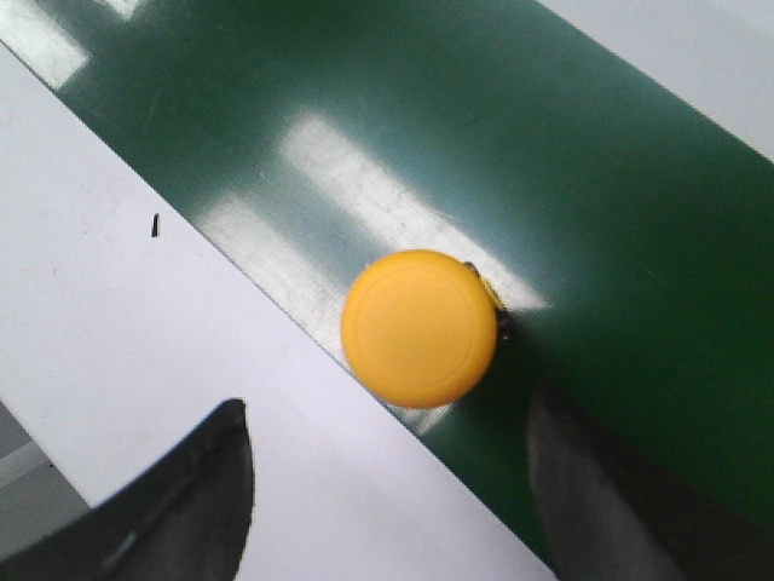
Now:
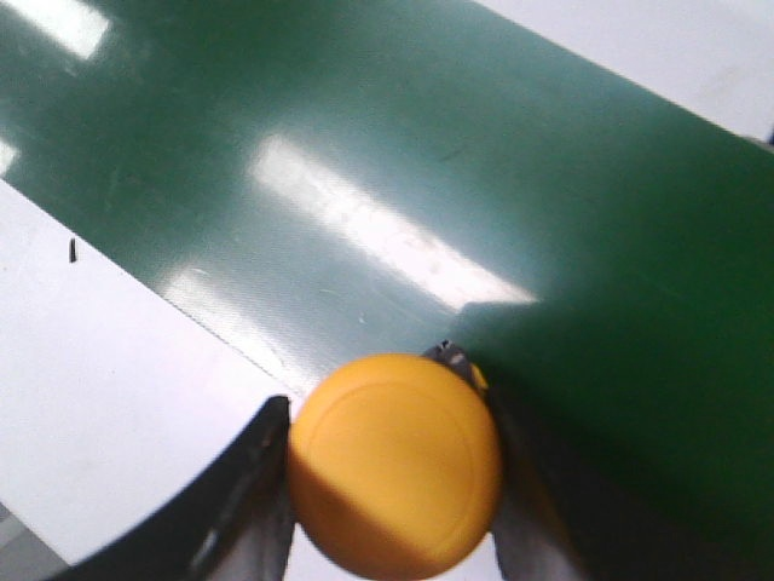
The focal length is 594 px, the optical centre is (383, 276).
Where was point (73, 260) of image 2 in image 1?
[154, 235]
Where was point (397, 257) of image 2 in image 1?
[506, 290]
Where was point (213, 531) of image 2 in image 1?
on the gripper
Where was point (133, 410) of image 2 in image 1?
[196, 390]
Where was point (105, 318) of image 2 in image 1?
[180, 296]
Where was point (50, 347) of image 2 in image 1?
[120, 316]
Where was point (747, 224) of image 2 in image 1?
out of view
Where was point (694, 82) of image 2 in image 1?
out of view
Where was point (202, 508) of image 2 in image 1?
on the gripper
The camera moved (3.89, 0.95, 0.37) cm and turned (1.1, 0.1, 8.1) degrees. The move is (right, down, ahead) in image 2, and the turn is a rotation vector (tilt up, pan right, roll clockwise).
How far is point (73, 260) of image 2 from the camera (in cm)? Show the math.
In image 1: (154, 235)
Lens distortion: small
With the camera's turn undone = (154, 235) rotated by (-1.1, -0.1, -8.1) degrees = (150, 279)
Shift in x = 150 - 73 = 77 px
Pixels from centre = 150 - 383 = -233 px
Depth = (focal length * move right - pixels from centre * move ahead) / shift = (594 * 3.89 - (-233) * 0.37) / 77 = (2310.66 - (-86.21)) / 77 = 2396.87 / 77 = 31.1 cm
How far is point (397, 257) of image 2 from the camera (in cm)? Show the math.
In image 1: (506, 290)
Lens distortion: small
With the camera's turn undone = (506, 290) rotated by (-1.1, -0.1, -8.1) degrees = (507, 284)
Shift in x = 507 - 397 = 110 px
Pixels from centre = 507 - 383 = 124 px
Depth = (focal length * move right - pixels from centre * move ahead) / shift = (594 * 3.89 - 124 * 0.37) / 110 = (2310.66 - 45.88) / 110 = 2264.78 / 110 = 20.6 cm
